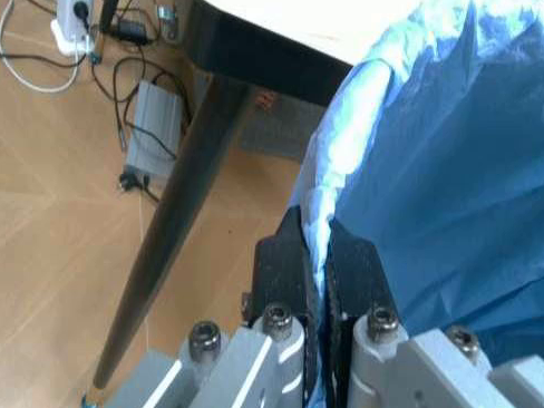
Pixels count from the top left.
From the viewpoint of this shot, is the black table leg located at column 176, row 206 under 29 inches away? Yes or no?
Yes
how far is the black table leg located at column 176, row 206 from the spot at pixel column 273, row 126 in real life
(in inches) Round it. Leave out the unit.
33
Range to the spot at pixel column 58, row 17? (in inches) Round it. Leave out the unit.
42
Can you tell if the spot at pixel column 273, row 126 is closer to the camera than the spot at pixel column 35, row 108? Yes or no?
No
